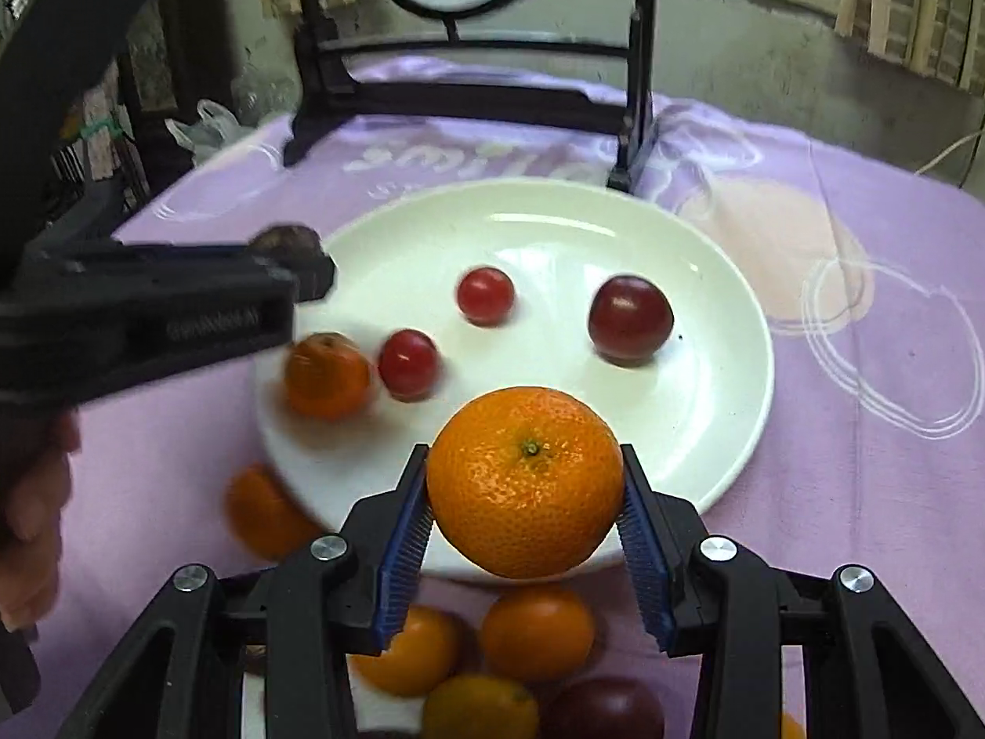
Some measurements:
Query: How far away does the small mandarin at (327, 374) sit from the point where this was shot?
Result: Close to 19.7 centimeters.
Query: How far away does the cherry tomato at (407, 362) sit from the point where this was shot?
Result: Close to 21.0 centimeters.
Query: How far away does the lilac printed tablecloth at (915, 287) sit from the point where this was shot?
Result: Close to 26.0 centimeters.
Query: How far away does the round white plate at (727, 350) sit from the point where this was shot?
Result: Close to 22.6 centimeters.
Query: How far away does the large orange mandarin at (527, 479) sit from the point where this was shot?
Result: Close to 9.1 centimeters.
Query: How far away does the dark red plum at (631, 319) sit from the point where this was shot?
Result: Close to 21.6 centimeters.
